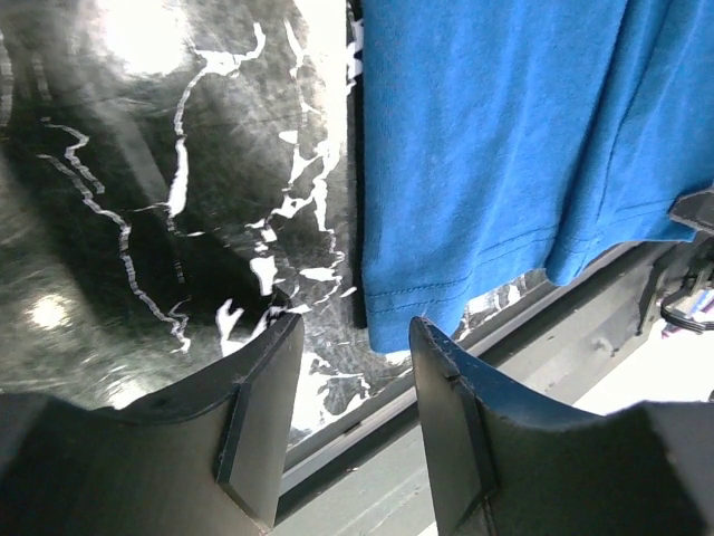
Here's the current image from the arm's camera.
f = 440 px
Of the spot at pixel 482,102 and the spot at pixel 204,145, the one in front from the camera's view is the spot at pixel 204,145.
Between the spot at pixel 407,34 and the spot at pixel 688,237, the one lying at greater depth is the spot at pixel 688,237.
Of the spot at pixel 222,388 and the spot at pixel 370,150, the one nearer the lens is the spot at pixel 222,388.
